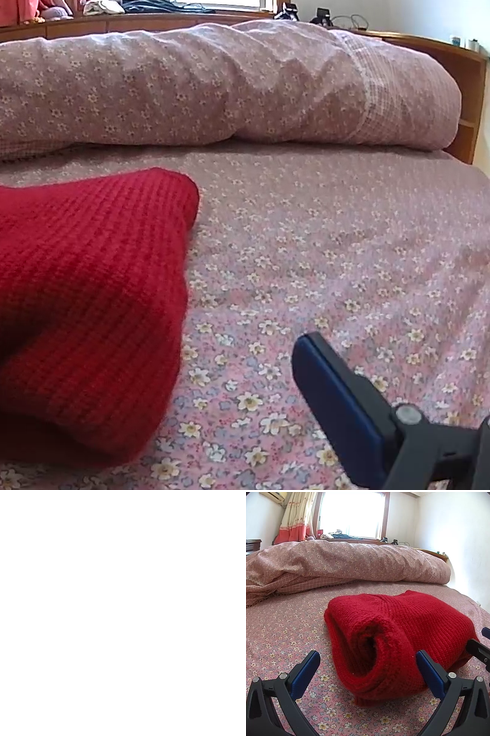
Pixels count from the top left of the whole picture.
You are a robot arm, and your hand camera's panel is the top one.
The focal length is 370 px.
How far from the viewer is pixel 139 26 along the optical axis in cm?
177.8

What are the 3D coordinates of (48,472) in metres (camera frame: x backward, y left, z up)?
(-0.117, 0.073, -0.097)

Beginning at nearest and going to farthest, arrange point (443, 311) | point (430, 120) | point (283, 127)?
point (443, 311) → point (283, 127) → point (430, 120)

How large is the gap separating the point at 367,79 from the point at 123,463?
591mm

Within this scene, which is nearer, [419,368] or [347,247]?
[419,368]

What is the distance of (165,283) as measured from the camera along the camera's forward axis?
5.53 inches

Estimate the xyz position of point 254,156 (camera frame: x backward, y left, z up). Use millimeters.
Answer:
(-474, -15, 112)

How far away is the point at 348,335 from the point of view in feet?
0.69

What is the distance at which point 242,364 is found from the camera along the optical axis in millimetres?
189

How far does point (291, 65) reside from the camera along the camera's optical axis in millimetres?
479

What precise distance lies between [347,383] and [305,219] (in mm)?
256

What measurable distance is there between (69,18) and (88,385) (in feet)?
7.94

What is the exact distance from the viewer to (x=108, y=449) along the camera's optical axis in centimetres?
10.9

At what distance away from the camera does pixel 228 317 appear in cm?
22.0

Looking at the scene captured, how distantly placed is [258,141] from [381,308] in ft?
1.13

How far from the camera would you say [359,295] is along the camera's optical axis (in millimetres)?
247

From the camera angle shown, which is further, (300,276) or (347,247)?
(347,247)
